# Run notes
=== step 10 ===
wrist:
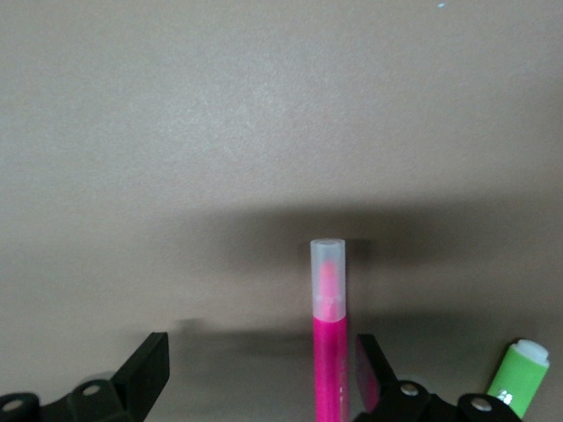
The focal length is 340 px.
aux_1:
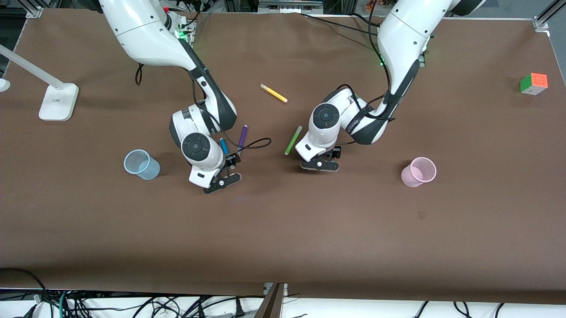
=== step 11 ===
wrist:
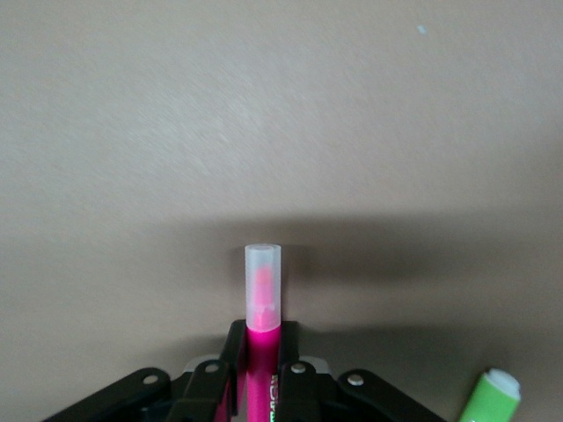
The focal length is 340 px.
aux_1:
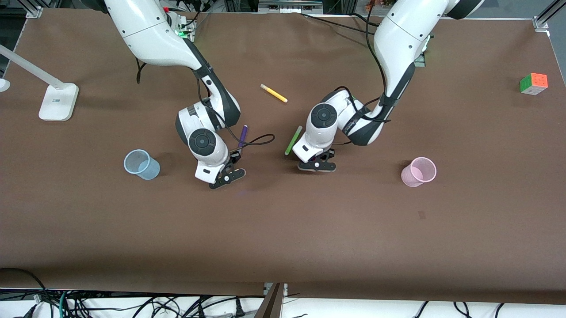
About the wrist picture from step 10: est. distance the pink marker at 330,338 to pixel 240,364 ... 0.048 m
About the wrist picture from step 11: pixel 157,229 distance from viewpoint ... 0.152 m
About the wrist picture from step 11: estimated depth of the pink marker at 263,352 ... 0.140 m
